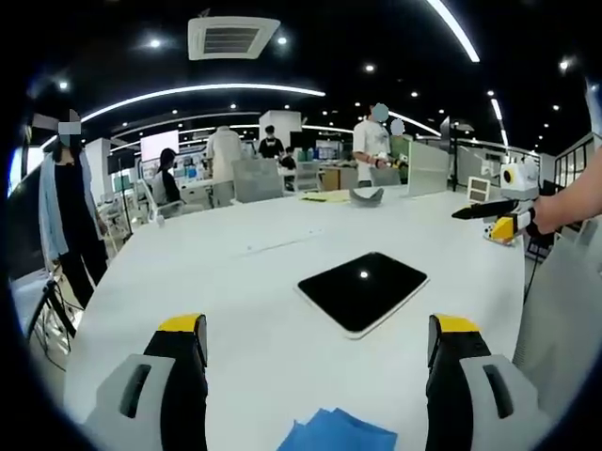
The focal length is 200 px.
In this photo, of the spot at 412,381 and the yellow sheet seen at 325,196, the more distant one is the yellow sheet seen at 325,196.
In this photo, of the spot at 365,78 and the spot at 398,192, the more distant one is the spot at 365,78.
In this photo, of the spot at 361,109 and the spot at 371,175, the more distant one is the spot at 361,109.
In this photo, of the spot at 349,130 and the spot at 329,338, the more distant one is the spot at 349,130.
Between the spot at 361,109 and the yellow sheet seen at 325,196, the distance is 569 cm.
From the spot at 365,78 to the spot at 371,175 it is 338 cm.
As the crow flies, the spot at 329,338 to the spot at 349,130 is 664 cm.
The real-world distance between the spot at 412,381 and the spot at 398,192 is approximately 135 cm.
